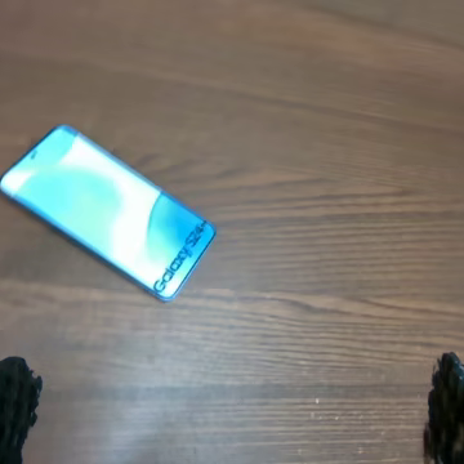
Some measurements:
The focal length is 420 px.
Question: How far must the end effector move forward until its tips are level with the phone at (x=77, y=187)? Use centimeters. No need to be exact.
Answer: ~24 centimeters

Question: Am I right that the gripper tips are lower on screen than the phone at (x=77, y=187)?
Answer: Yes

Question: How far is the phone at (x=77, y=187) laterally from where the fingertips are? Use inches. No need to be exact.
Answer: Left 5 inches

